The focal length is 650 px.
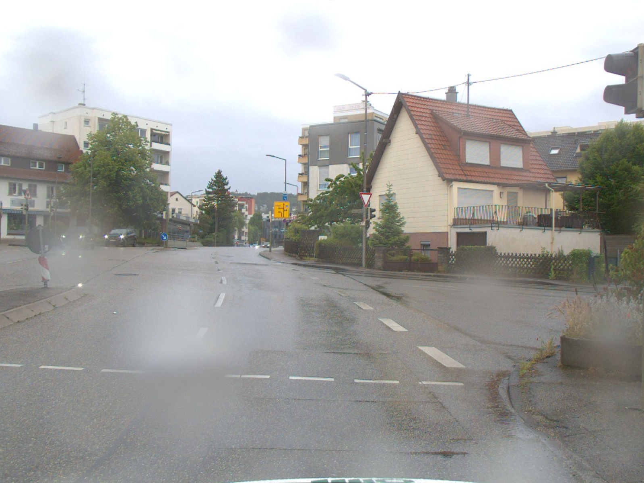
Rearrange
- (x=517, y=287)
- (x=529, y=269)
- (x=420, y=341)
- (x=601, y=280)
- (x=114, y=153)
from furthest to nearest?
(x=114, y=153) > (x=529, y=269) > (x=517, y=287) > (x=420, y=341) > (x=601, y=280)

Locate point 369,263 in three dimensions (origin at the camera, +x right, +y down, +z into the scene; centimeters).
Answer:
(233, 104, 3177)

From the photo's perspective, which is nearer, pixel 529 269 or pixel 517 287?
pixel 517 287

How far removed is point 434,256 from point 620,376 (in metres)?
27.1

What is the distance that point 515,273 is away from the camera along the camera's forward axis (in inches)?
1050

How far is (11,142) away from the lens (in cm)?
7627

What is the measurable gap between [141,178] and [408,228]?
4488 cm

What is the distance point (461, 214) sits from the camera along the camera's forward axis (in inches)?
1294

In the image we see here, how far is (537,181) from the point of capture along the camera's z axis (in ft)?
117

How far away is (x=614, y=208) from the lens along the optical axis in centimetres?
3935

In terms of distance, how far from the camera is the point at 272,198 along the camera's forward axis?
6226cm

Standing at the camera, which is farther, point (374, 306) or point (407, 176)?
point (407, 176)

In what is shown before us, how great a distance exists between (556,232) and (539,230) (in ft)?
3.93

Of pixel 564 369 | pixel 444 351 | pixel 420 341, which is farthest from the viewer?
pixel 420 341

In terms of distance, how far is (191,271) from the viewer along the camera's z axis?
79.3ft

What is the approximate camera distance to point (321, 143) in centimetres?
6484

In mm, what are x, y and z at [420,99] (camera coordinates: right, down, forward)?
(5521, -7564, 36136)

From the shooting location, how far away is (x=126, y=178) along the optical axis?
70.5 m

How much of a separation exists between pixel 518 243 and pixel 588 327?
2370cm

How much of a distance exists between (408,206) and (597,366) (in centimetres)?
2891

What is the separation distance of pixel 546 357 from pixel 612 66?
365 cm

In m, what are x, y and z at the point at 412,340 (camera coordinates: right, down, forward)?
(1.37, 1.44, 9.87)

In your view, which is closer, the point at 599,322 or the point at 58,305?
the point at 599,322
